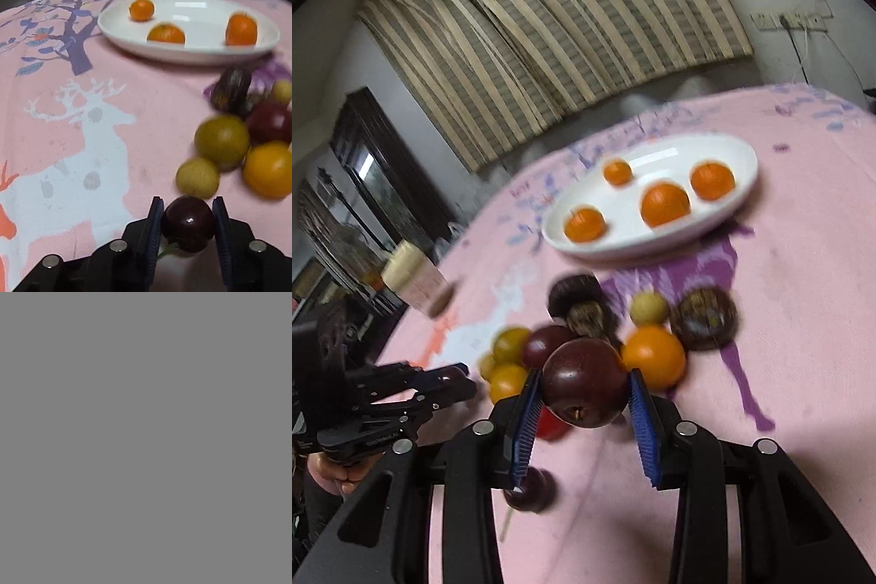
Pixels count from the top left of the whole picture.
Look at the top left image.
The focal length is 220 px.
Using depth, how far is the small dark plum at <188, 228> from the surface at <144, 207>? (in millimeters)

Looks like 46mm.

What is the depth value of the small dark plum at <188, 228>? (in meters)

That's 0.099m.

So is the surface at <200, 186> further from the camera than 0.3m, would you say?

no

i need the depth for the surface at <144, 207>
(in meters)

Roughly 0.140m from the viewpoint.

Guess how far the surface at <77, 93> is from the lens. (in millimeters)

That's 217mm.

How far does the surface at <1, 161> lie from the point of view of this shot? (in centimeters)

Around 16.8cm.

